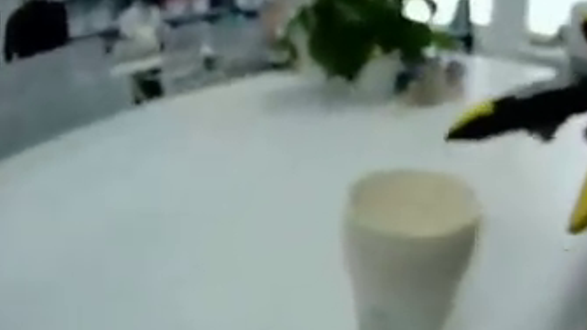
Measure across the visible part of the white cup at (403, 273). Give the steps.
Actual size ≈ 5.8 cm
Endpoints: (347, 261), (458, 286)
Apparent size = sqrt((458 - 347)^2 + (286 - 261)^2) = 114 px
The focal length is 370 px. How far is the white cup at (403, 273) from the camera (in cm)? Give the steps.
Distance = focal length * actual size / apparent size = 370 * 5.8 / 114 = 18.8 cm
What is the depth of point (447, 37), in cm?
79.9
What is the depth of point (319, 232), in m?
0.371
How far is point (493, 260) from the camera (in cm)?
32.2
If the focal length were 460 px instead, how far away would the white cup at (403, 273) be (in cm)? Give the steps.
Distance = focal length * actual size / apparent size = 460 * 5.8 / 114 = 23.4 cm
